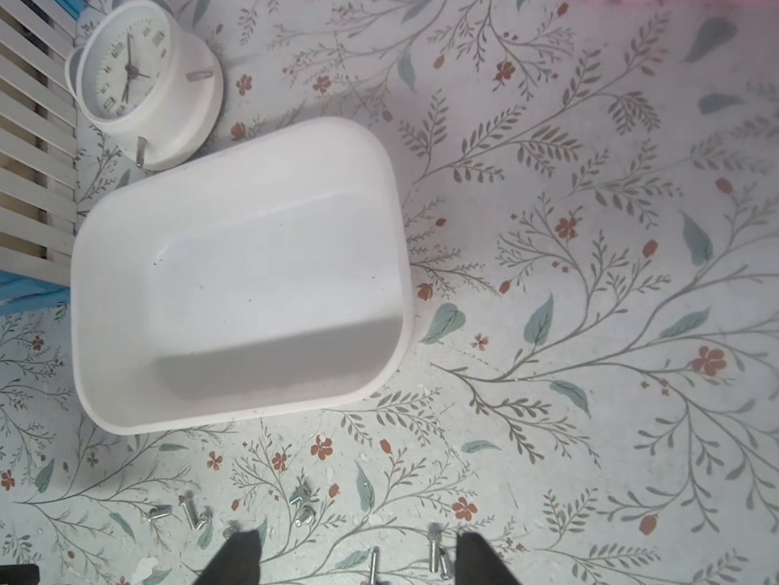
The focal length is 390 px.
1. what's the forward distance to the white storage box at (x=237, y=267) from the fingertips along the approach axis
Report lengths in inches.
Approximately 9.6 in.
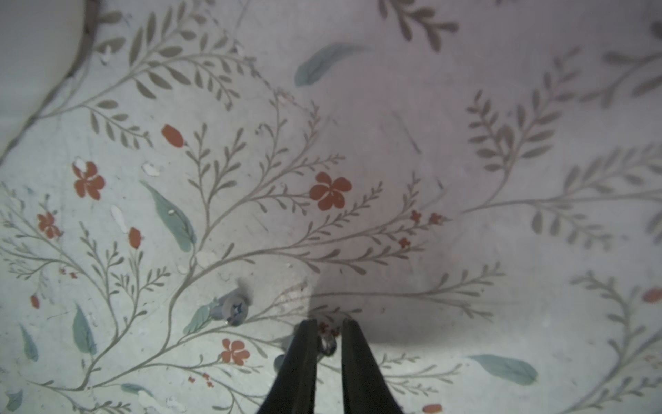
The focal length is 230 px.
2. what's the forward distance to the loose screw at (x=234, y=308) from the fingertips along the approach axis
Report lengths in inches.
Approximately 0.3 in.
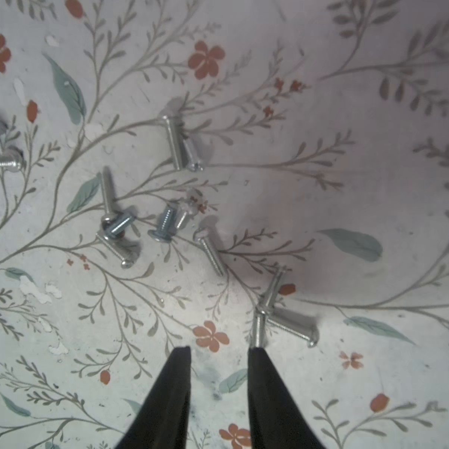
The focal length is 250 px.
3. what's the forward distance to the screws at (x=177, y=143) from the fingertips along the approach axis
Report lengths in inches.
Approximately 1.9 in.
